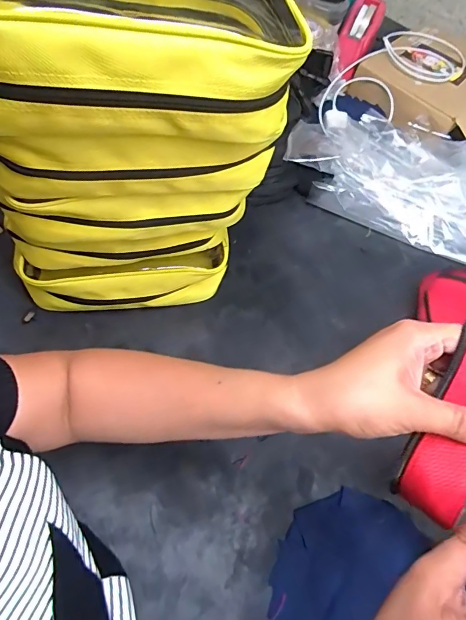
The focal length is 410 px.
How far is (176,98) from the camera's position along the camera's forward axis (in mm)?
242

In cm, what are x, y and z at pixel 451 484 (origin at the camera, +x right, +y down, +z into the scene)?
(13.1, 10.1, 26.5)

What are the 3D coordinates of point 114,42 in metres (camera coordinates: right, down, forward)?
(-0.067, -0.150, 0.207)

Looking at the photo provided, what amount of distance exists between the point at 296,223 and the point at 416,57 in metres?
0.466

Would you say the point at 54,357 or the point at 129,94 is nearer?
the point at 129,94

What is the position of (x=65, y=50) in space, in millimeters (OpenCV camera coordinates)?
(-92, -143, 203)

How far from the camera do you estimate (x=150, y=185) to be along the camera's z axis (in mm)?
332

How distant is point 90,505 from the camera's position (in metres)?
0.432

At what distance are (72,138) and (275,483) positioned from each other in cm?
39.9

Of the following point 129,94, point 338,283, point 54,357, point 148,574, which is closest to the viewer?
point 129,94

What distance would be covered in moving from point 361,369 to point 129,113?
0.218 m

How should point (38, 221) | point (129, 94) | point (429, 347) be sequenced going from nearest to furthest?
point (129, 94)
point (429, 347)
point (38, 221)

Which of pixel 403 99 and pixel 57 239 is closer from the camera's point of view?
pixel 57 239

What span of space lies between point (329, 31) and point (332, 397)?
2.512 ft

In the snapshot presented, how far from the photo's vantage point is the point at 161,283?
0.487 metres

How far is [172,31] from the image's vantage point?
21.2cm

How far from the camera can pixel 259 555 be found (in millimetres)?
444

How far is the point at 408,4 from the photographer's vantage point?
36.48 inches

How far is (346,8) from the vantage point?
29.16 inches

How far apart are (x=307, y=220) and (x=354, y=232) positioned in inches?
3.02

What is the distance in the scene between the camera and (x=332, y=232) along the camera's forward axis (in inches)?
25.08

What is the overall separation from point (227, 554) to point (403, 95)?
0.759 metres
